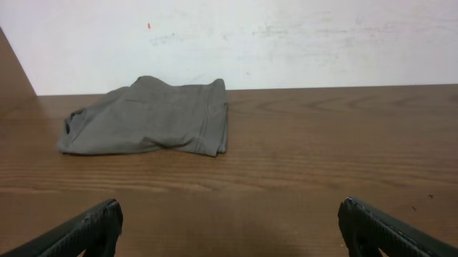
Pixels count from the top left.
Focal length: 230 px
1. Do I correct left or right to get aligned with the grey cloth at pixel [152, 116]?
left
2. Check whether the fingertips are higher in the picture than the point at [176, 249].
yes
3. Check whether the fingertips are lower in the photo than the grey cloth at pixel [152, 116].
yes
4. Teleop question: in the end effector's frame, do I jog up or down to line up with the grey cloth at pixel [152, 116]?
down
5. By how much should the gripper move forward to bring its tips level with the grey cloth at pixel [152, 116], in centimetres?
roughly 33.4 centimetres
